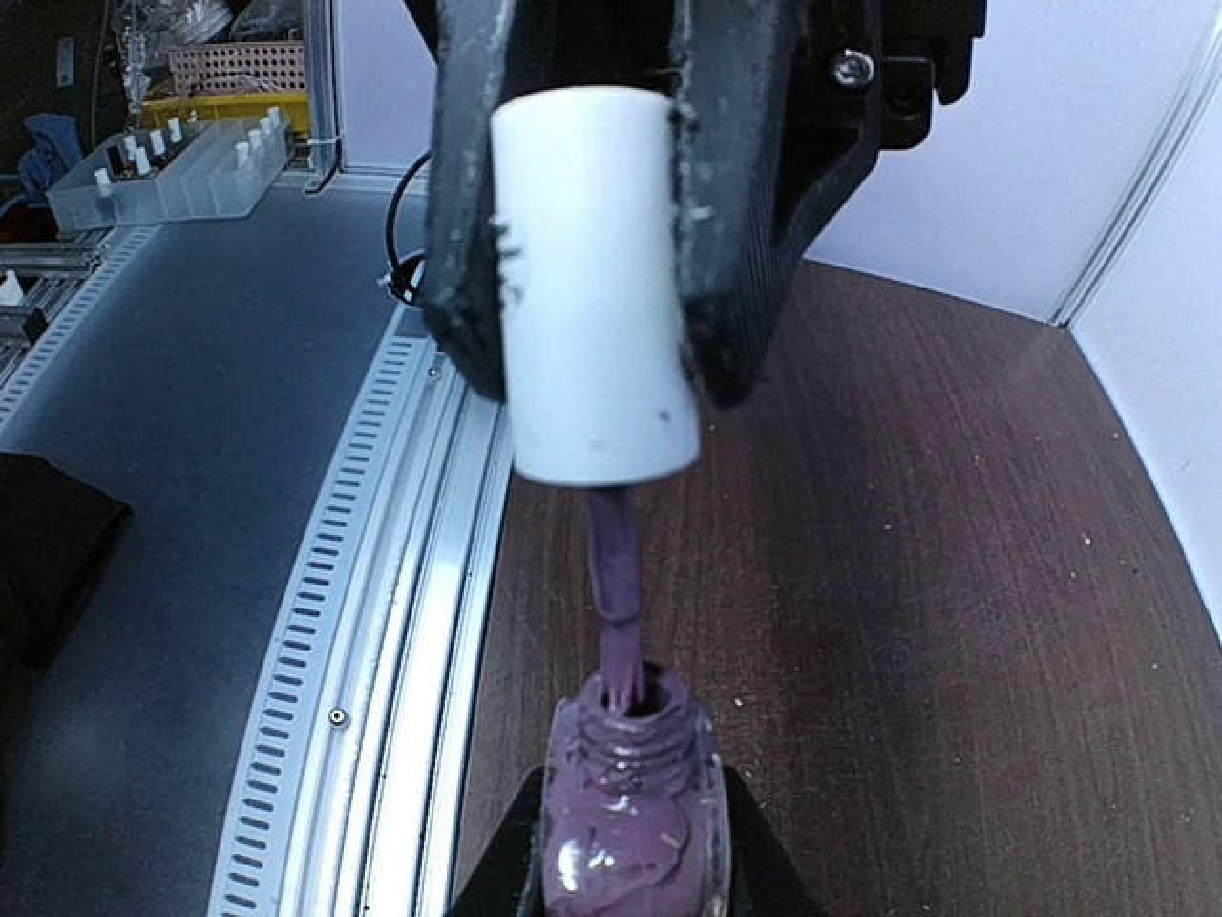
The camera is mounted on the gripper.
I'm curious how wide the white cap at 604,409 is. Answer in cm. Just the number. 1.3
